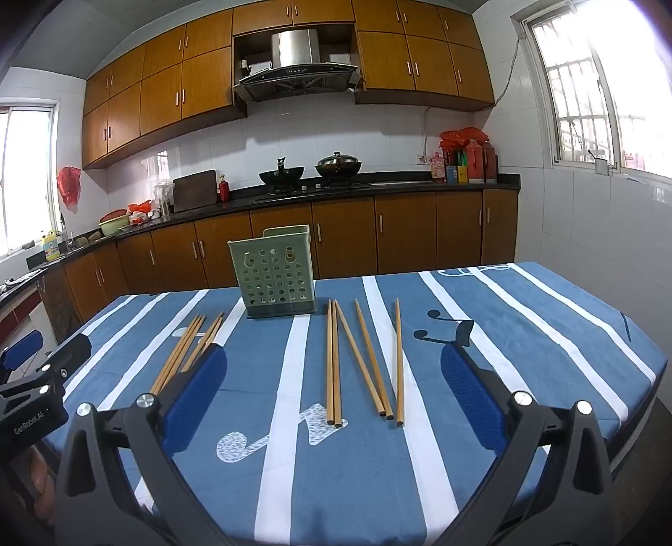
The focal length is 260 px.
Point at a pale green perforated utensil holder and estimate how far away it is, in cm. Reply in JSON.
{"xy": [274, 266], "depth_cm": 40.6}
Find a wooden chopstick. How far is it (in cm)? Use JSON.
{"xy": [369, 347], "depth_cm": 33.2}
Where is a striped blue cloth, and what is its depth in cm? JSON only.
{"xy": [278, 476], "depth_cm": 16.7}
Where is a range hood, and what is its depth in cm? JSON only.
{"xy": [297, 72], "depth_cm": 128.3}
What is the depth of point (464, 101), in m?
1.526
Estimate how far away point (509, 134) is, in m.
1.428
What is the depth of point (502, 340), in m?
0.304
